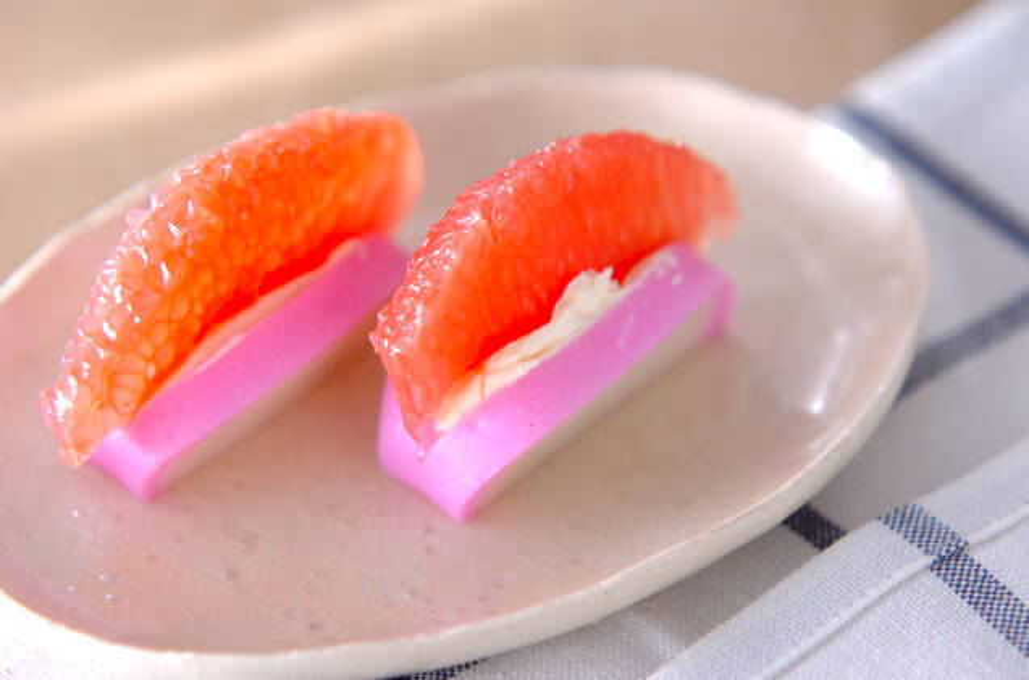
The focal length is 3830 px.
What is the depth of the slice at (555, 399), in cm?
55.7
